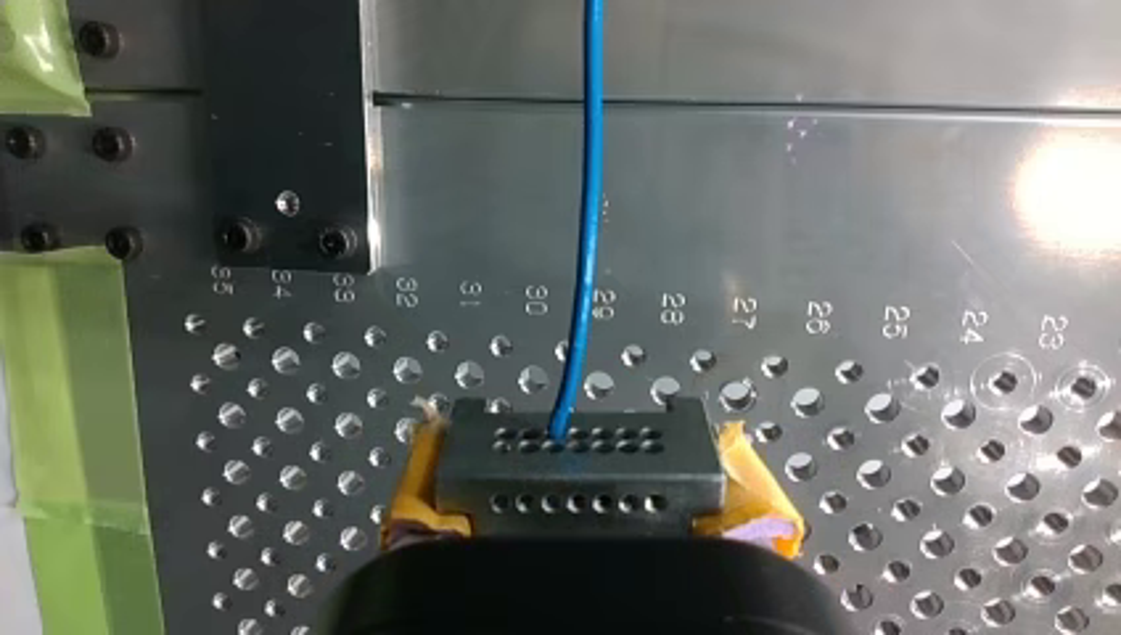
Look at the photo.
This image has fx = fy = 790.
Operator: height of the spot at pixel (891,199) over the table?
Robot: 0.0 cm
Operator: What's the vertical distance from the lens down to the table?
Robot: 22.4 cm
